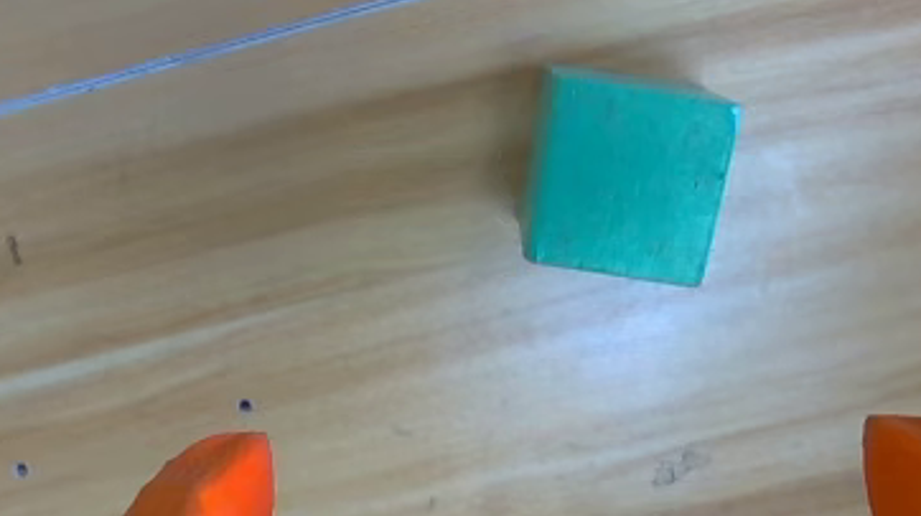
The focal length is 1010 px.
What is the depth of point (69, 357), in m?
0.268
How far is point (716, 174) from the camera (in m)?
0.213
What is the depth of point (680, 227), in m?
0.217
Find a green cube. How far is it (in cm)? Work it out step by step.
Pixel: (632, 156)
Edges: (614, 272), (645, 81)
Span in the image = √((645 - 614)² + (272 - 81)²) = 193 px
Real span ≈ 4.0 cm
Depth = focal length × real span / span in the image = 1010 × 4.0 / 193 = 20.9 cm
